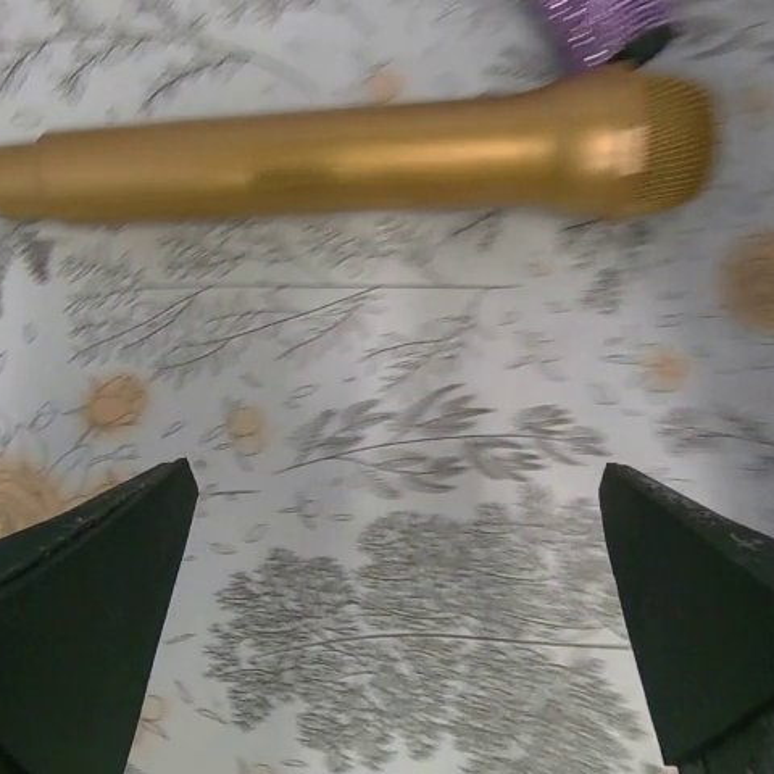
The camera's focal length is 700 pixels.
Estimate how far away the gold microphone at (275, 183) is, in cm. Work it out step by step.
Actual size ≈ 22.7 cm
Endpoints: (7, 216), (717, 130)
Size in pixels = √((717 - 7)² + (216 - 130)²) = 715 px
Distance from the camera = focal length × actual size / size in pixels = 700 × 22.7 / 715 = 22.2 cm
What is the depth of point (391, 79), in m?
0.253
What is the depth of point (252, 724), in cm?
22.2
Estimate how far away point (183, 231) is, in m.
0.243
